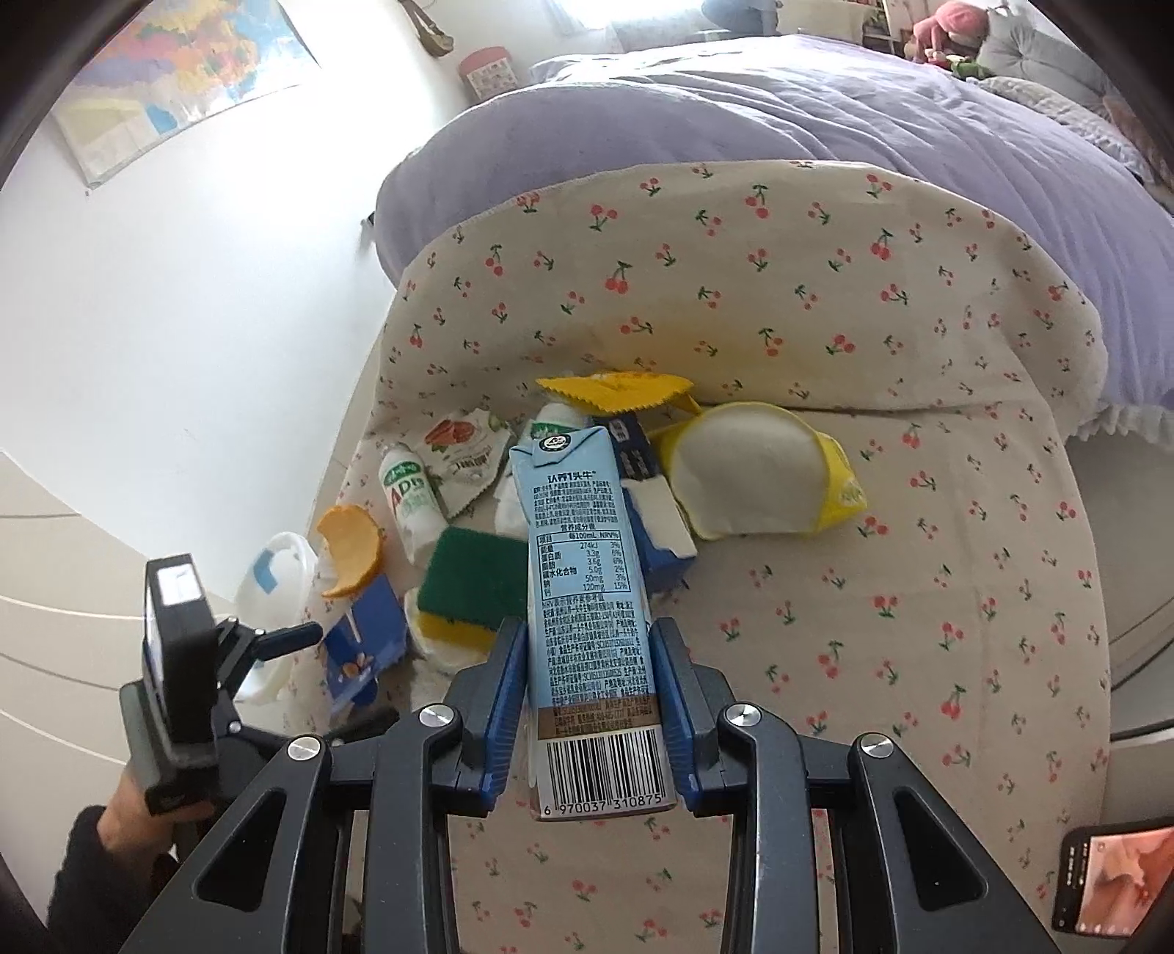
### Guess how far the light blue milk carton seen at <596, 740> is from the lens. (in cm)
9.1 cm

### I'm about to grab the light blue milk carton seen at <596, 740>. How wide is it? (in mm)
30 mm

